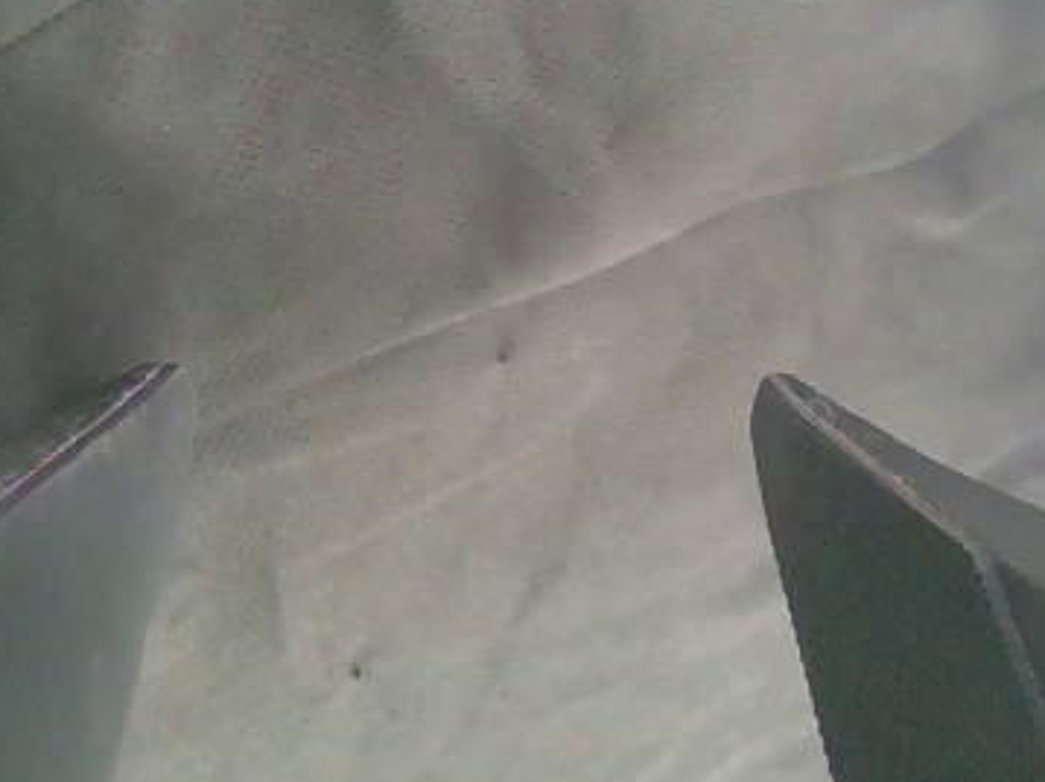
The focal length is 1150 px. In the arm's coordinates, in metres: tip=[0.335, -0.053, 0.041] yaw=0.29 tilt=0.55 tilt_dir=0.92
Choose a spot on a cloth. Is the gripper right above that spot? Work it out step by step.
Cloth: at (480, 7)
Spot straight below the gripper: (377, 279)
Gap right in the picture ≈ 0.016 m
Gap up in the picture ≈ 0.040 m
Picture right, in the arm's axes = (cos(yaw), sin(yaw)) = (cos(0.29), sin(0.29)) = (0.958, 0.286)
Picture up, in the arm's axes = (-sin(yaw), cos(yaw)) = (-0.286, 0.958)
Move = gap right × picture right + gap up × picture up = 0.016 × (0.958, 0.286) + 0.040 × (-0.286, 0.958) = (0.004, 0.043) m
New position = tip + move = (0.335, -0.053) + (0.004, 0.043) = (0.339, -0.010) m
Length of the move = √(0.004² + 0.043²) = 0.043 m
Lined up (within 0.02 m)? 0.043 ≥ 0.02, so no
